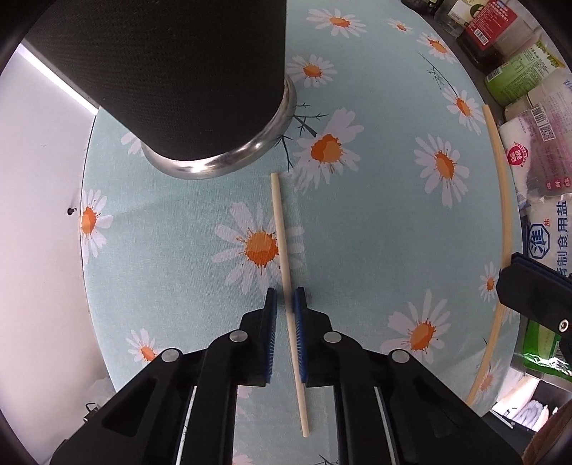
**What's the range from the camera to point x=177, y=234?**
around 5.1 inches

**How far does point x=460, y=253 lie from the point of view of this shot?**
around 5.3 inches

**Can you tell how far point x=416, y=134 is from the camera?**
around 5.4 inches

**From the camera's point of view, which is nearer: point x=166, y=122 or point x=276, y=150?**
point x=166, y=122

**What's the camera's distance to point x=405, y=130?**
around 5.4 inches

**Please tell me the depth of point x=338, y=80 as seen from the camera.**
around 5.4 inches

